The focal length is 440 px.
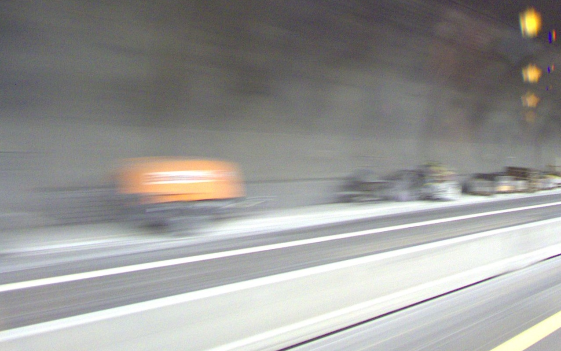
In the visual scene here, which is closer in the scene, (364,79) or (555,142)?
(364,79)

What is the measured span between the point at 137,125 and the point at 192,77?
5.45 feet

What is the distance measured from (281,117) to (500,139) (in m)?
12.3

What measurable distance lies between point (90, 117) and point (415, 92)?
34.1ft

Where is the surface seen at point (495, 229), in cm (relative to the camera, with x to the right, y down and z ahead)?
(443, 108, 865)

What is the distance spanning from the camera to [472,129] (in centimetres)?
1782

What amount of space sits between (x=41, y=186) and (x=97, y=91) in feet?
6.96

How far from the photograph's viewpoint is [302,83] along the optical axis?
12257 millimetres

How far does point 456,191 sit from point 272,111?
295 inches

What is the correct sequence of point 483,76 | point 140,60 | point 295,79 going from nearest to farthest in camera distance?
point 140,60
point 295,79
point 483,76

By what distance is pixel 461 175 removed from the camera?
17.4 meters

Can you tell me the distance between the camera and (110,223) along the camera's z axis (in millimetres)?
9271

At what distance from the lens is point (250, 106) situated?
11.6 metres

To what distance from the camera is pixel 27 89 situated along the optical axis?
8868mm

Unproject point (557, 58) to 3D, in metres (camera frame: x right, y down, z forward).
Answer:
(12.26, -4.98, 18.04)

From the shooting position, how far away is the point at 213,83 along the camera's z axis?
35.6ft

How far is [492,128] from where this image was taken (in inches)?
734

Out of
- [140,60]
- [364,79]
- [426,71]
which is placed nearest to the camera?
[140,60]

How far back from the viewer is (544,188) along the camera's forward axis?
18.8 m

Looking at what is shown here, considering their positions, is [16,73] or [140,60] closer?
[16,73]

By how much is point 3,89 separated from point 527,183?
18172mm

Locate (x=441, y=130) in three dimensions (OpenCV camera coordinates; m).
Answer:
(6.32, -1.70, 16.56)

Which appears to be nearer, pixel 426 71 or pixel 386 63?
pixel 386 63
